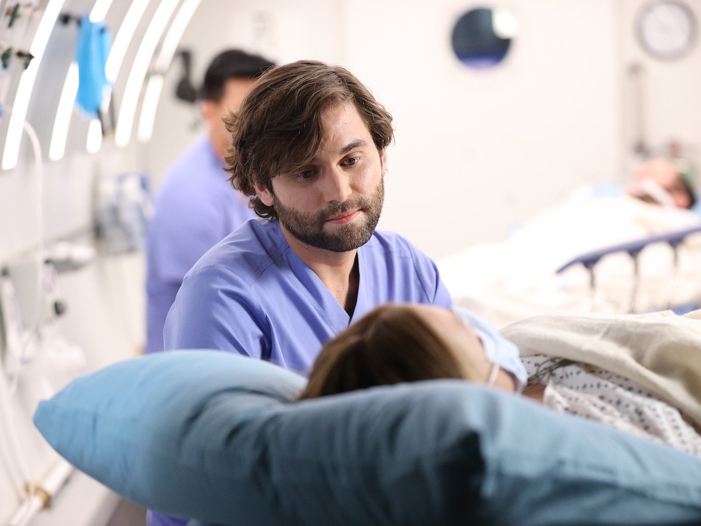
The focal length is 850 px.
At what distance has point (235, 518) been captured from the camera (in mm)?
839

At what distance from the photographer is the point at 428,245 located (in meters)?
5.19

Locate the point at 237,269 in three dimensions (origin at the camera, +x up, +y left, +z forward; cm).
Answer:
(-1, 18, 136)

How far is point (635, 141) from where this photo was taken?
511cm

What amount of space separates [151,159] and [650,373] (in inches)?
177

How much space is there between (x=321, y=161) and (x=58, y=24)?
1.57m

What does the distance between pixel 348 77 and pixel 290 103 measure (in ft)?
0.47

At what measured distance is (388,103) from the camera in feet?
16.6

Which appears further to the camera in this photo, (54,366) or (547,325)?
(54,366)

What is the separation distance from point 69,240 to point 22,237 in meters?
0.65

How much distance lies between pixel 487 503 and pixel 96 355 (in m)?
3.05

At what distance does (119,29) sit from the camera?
10.2 feet

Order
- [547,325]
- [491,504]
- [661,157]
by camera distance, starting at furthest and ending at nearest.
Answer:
[661,157] > [547,325] > [491,504]

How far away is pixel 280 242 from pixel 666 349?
0.66m

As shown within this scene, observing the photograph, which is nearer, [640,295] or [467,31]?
[640,295]

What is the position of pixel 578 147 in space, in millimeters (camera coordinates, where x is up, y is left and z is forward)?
(692, -1365, 5107)

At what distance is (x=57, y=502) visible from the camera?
2.64 meters

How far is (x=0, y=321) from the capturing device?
8.15 ft

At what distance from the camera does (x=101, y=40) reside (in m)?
2.67

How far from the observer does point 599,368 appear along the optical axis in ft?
3.85

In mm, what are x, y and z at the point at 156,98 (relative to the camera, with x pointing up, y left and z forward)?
(830, 983, 4321)

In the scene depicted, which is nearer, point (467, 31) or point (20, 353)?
point (20, 353)

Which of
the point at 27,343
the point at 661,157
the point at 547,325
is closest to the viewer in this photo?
the point at 547,325
